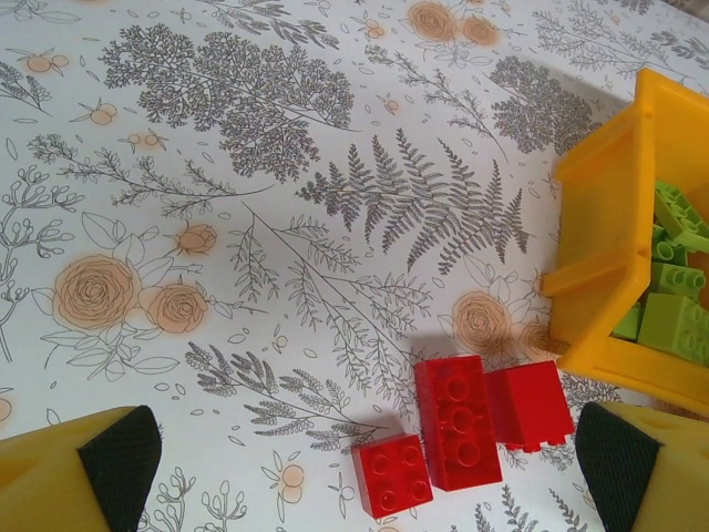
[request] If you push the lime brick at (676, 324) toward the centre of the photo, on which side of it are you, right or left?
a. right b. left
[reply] a
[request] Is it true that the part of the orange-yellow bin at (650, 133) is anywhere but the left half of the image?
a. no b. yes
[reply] b
